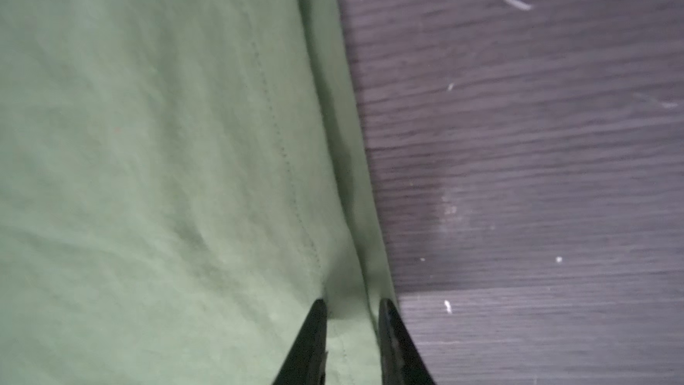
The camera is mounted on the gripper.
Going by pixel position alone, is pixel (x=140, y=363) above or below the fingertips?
Below
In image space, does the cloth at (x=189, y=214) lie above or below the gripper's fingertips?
Above
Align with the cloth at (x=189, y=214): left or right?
Left
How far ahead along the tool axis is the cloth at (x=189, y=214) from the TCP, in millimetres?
Around 10 millimetres
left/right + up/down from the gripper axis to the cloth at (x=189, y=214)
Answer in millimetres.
Left: 57 millimetres, up: 32 millimetres
